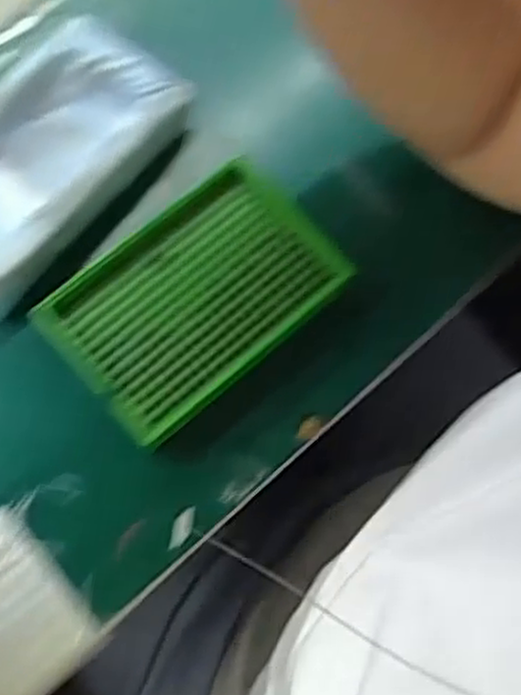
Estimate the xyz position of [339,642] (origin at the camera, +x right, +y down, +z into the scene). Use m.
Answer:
(0.031, 0.117, 0.307)

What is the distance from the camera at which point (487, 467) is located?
32.2cm

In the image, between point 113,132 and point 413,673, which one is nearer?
point 413,673

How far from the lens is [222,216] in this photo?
0.421 metres

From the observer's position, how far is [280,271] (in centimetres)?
41.5

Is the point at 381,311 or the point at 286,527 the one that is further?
the point at 286,527

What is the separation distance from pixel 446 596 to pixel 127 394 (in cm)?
18.1

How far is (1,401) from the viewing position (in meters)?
0.438

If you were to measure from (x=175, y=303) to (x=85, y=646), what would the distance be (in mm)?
175

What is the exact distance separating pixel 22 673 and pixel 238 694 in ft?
0.553

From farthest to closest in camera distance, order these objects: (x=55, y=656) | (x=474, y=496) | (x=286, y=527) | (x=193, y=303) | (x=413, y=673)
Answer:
(x=286, y=527), (x=193, y=303), (x=55, y=656), (x=474, y=496), (x=413, y=673)

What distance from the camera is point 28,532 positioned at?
375 mm

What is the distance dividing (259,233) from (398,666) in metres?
0.231

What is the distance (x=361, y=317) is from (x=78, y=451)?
0.593ft

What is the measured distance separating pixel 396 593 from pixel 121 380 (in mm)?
170

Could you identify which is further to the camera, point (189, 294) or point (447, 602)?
point (189, 294)

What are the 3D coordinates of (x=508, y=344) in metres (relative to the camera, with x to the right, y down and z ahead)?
(0.184, -0.002, 0.597)

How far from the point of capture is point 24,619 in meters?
0.361

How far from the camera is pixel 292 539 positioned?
52.9cm

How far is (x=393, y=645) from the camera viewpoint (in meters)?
0.289

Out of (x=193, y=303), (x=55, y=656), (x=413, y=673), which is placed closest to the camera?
(x=413, y=673)

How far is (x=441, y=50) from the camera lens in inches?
17.48

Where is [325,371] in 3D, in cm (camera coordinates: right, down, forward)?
(3.4, 1.3, 41.8)
